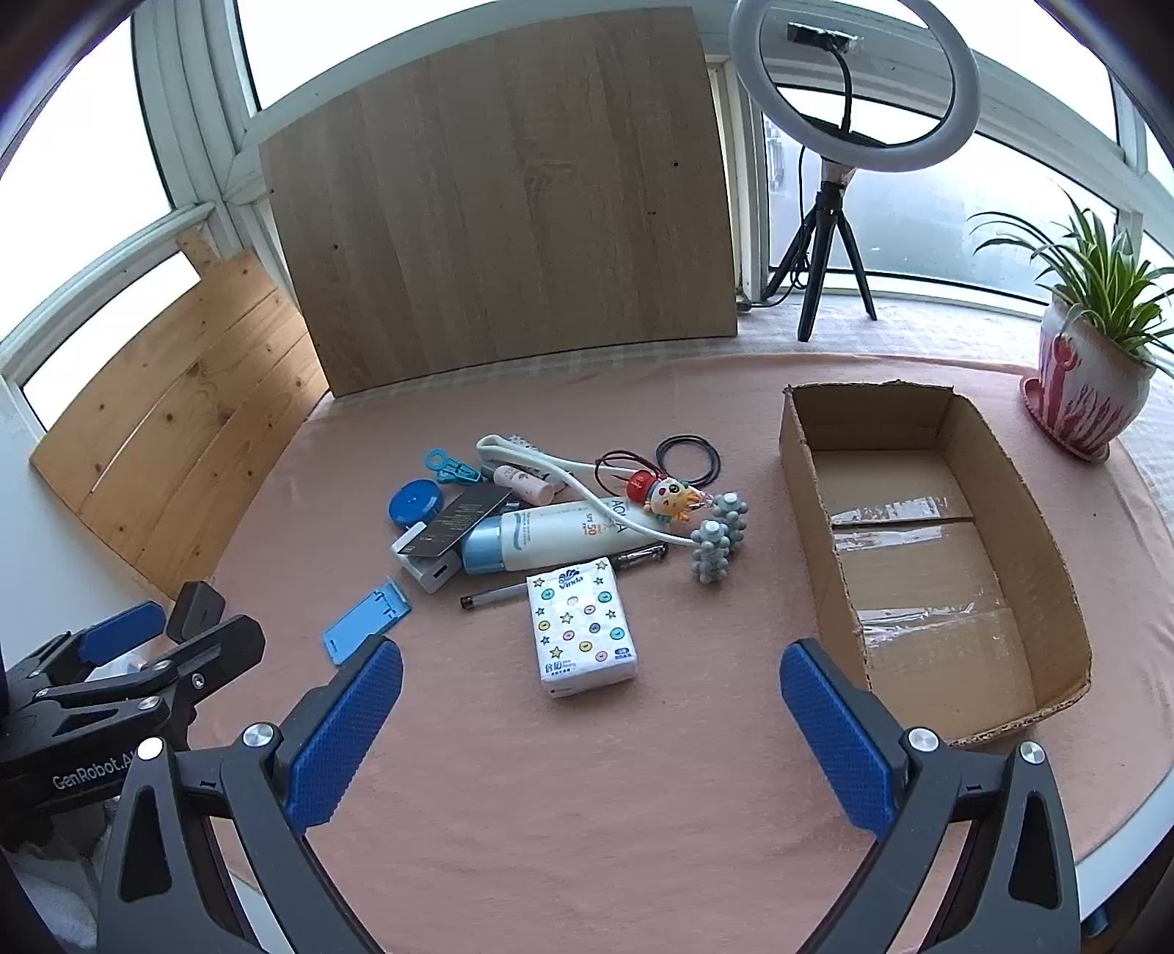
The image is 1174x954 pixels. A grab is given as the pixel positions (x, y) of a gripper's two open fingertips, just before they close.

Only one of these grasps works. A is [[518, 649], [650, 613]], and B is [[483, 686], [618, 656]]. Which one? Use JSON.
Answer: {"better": "A", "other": "finger_hits_object"}

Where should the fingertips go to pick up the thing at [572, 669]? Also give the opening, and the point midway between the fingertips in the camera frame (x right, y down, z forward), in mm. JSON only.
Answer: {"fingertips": [[526, 647], [643, 616]], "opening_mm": 75, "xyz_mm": [-3, 76, 272]}

